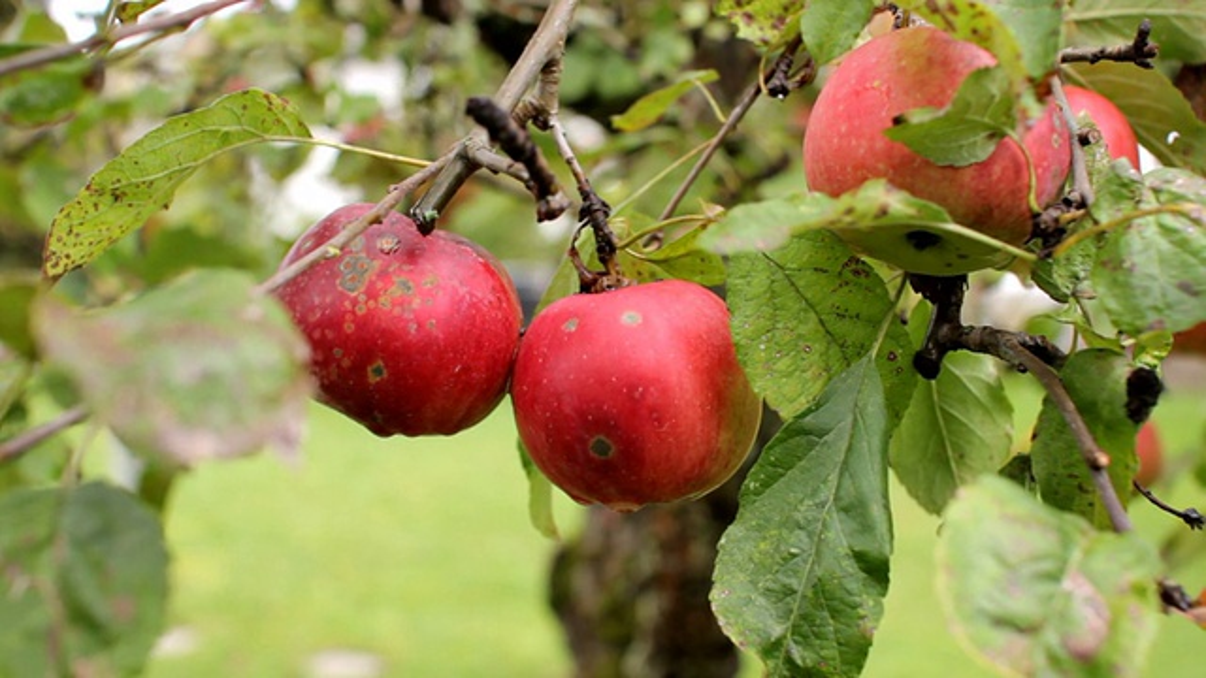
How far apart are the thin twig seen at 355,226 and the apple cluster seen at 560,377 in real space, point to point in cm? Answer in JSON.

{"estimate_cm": 8.2}

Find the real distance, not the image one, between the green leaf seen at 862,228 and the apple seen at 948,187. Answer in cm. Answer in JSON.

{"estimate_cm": 4.2}

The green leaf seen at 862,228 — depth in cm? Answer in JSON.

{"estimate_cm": 46.6}

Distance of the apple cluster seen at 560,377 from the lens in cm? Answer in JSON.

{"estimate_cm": 53.0}

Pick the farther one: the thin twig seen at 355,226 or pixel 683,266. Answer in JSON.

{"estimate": "pixel 683,266"}

